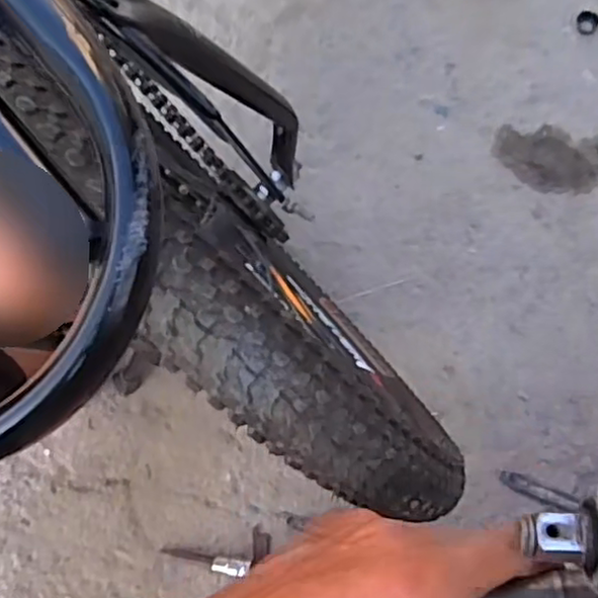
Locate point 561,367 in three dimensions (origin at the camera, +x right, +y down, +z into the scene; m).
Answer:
(0.289, 0.076, 0.704)

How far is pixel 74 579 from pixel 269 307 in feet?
1.842

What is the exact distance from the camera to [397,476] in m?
0.313

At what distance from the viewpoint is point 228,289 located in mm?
263

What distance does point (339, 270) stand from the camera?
746 millimetres

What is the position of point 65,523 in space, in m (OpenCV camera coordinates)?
(-0.239, 0.236, 0.718)

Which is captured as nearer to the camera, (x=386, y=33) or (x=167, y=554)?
(x=167, y=554)

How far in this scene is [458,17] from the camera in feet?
2.588

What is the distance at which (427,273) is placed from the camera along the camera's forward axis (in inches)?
29.03

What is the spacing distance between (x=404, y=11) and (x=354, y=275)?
0.319 meters

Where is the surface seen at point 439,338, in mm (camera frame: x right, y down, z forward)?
(156, 44, 723)

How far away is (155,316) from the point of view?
259 millimetres

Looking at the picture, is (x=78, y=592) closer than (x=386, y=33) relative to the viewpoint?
Yes

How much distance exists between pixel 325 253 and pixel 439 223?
13.2 centimetres

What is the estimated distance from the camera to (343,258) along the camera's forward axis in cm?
74.7

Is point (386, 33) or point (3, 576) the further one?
point (386, 33)

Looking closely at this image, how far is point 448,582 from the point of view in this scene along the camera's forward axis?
22.0 cm

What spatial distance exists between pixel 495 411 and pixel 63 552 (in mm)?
476

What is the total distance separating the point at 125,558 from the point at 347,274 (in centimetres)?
37.7

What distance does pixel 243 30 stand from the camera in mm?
811

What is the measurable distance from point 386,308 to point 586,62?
37.2 cm
